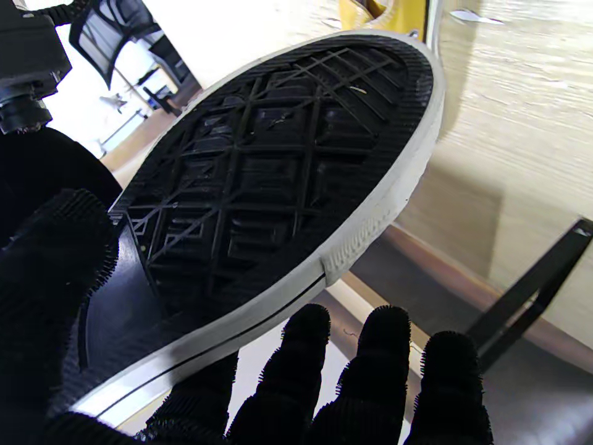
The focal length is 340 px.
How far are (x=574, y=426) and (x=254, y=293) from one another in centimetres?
48.7

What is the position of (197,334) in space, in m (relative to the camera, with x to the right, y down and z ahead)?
(-0.026, 0.029, 0.085)

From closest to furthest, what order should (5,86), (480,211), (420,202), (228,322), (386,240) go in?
(228,322) < (5,86) < (480,211) < (420,202) < (386,240)

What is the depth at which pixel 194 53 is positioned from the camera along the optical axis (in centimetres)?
73.7

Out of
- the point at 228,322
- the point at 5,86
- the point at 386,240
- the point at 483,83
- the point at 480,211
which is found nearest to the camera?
the point at 228,322

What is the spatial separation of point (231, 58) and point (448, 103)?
42.6 centimetres

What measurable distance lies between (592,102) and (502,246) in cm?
21.0

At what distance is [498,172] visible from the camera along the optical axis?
1.069 ft

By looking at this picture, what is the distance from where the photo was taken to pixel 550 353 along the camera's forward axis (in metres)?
0.441

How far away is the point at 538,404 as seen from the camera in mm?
419

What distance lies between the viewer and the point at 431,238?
52.9cm

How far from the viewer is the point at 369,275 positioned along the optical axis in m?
0.581

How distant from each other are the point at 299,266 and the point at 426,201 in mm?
407

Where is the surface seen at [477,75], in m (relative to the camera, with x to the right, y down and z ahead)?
(0.130, -0.107, 0.269)

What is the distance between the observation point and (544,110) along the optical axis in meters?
0.252

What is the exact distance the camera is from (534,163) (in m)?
0.290

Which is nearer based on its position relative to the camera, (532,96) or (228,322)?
(228,322)

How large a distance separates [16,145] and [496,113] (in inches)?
12.61

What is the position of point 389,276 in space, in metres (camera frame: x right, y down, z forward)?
(0.148, 0.088, 0.568)

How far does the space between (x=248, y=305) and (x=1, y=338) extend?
52 mm

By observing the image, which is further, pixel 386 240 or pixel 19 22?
pixel 386 240

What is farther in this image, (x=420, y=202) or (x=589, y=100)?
(x=420, y=202)

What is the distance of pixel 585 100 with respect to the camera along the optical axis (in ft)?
0.743
